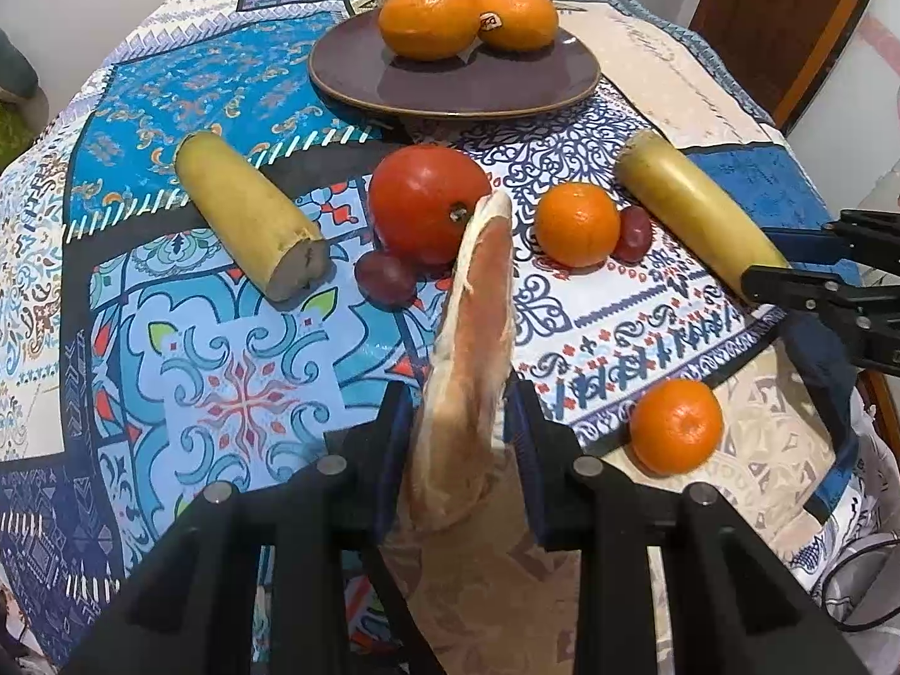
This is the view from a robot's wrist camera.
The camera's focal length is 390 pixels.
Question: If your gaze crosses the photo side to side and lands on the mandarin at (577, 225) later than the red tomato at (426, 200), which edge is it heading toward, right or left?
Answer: right

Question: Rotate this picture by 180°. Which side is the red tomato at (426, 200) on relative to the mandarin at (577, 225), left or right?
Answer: right

